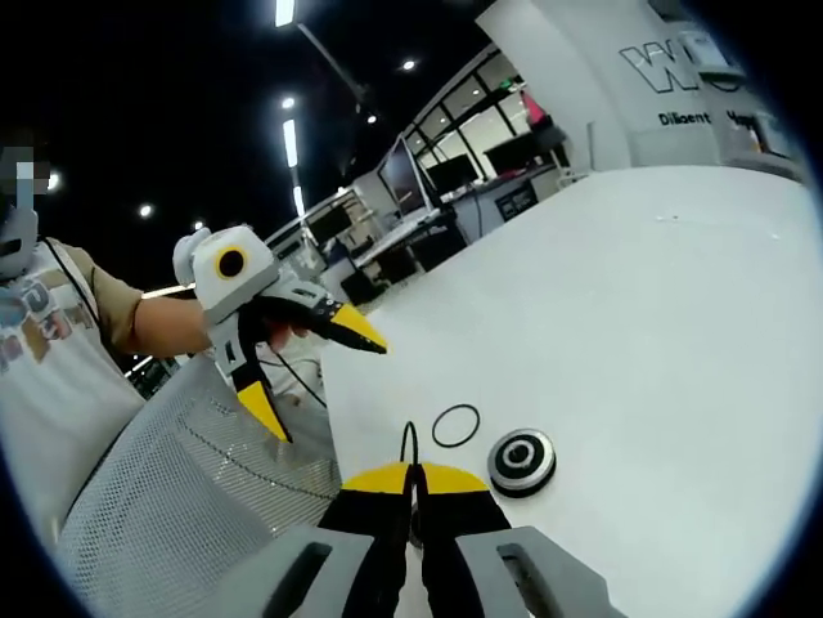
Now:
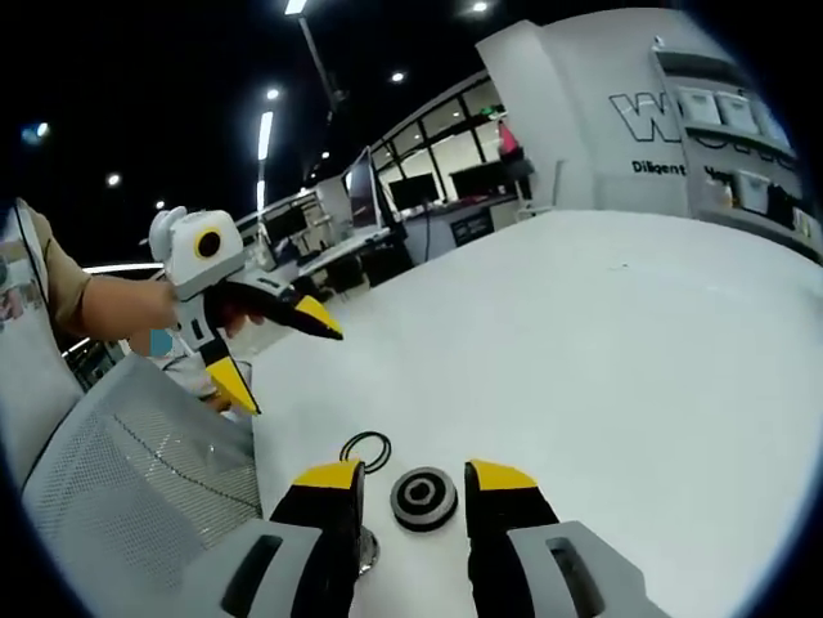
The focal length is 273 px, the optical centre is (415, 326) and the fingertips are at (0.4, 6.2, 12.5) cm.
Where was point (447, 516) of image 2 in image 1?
[547, 478]
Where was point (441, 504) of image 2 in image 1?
[541, 465]
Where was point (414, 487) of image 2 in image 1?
[513, 450]
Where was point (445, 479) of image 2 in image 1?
[543, 440]
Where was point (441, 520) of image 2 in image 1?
[541, 483]
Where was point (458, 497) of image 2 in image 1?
[555, 457]
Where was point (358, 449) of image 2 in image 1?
[445, 423]
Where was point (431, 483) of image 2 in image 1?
[530, 444]
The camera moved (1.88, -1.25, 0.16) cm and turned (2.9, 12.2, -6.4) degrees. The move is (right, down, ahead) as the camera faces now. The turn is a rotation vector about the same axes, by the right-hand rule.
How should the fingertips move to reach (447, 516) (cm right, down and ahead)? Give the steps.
Match in image 1: (547, 478)
Lens distortion: too large to triangulate
Depth ≈ 13.4 cm
Right of the camera ≈ 1.9 cm
Down from the camera ≈ 11.4 cm
From the fingertips = (right, down, depth) - fingertips = (1.9, 11.4, 13.4) - (0.4, 6.2, 12.5) = (1.5, 5.2, 0.9) cm
Between the fingers? no
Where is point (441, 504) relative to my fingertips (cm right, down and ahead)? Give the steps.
Match in image 1: (541, 465)
Lens distortion: too large to triangulate
Depth ≈ 13.6 cm
Right of the camera ≈ 1.6 cm
Down from the camera ≈ 10.5 cm
From the fingertips = (right, down, depth) - fingertips = (1.6, 10.5, 13.6) - (0.4, 6.2, 12.5) = (1.2, 4.3, 1.1) cm
Between the fingers? no
